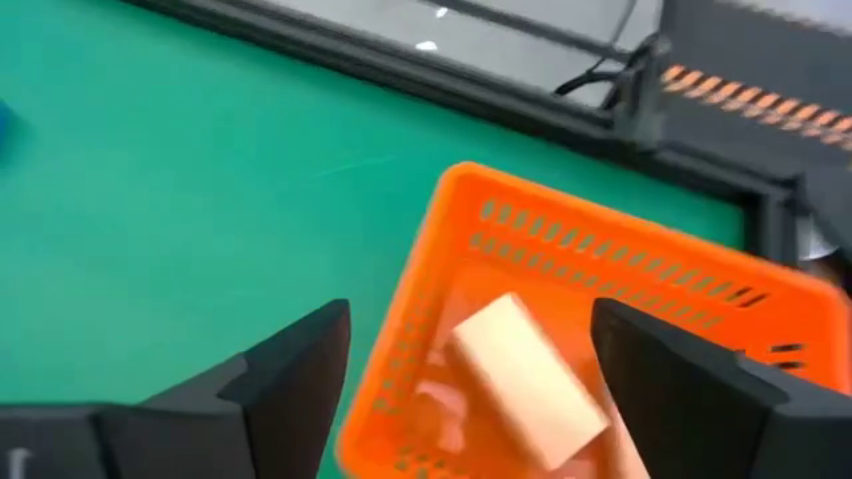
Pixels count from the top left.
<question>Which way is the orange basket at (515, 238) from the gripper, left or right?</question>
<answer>Right</answer>
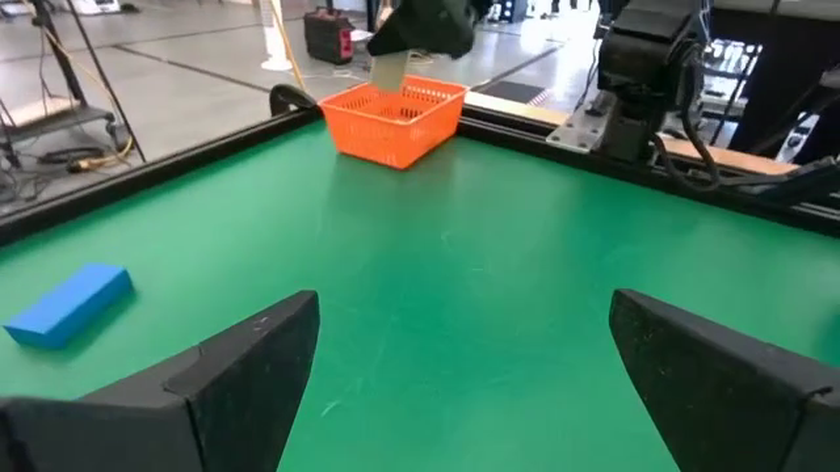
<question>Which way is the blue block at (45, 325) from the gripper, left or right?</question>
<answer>Left</answer>
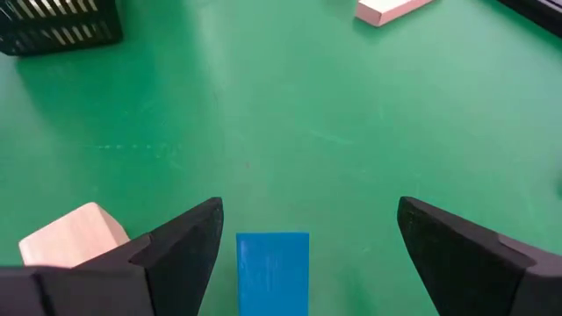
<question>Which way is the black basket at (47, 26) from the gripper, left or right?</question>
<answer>Left</answer>
